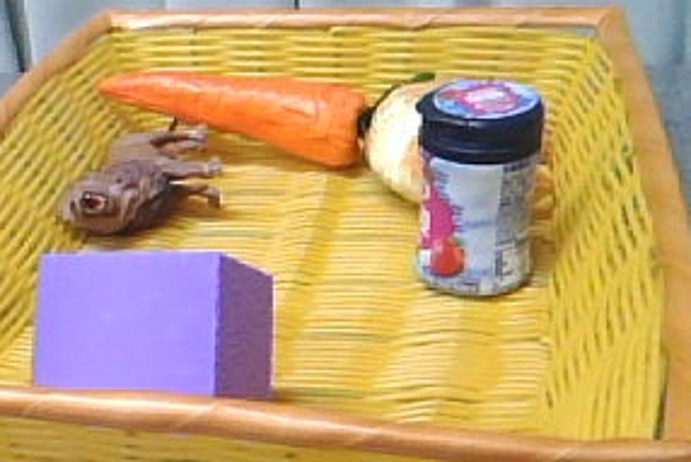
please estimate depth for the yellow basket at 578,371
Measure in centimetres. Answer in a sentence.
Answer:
The distance between the lens and the yellow basket at 578,371 is 40.6 centimetres.
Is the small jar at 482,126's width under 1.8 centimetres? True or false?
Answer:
false
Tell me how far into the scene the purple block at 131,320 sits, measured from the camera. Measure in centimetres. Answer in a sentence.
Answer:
The camera is separated from the purple block at 131,320 by 35.0 centimetres.
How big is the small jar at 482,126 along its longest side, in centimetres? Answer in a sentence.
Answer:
The longest visible dimension of the small jar at 482,126 is 8.5 centimetres.
